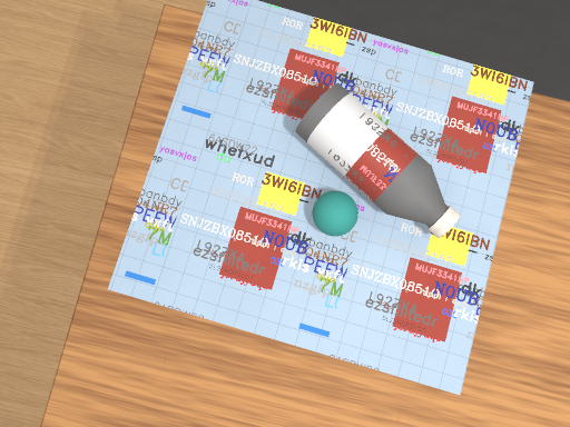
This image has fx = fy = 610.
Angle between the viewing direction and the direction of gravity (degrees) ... 10°
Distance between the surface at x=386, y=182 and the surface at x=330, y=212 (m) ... 0.057 metres
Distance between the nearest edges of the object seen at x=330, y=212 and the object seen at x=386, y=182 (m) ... 0.010 metres
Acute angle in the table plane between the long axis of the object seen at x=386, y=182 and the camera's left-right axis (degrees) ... 43°
